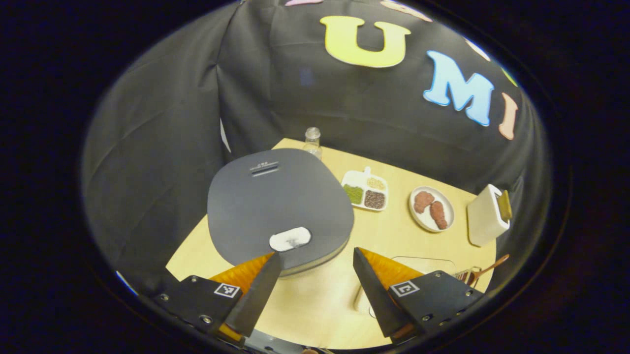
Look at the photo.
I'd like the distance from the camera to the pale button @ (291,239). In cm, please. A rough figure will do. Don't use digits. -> twenty centimetres
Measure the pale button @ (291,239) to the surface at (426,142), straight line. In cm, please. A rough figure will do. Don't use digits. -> sixty-nine centimetres
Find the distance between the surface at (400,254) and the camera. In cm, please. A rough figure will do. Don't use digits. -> thirty-five centimetres
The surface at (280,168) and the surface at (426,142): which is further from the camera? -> the surface at (426,142)
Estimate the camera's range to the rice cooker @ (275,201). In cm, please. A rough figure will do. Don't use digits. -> twenty-four centimetres
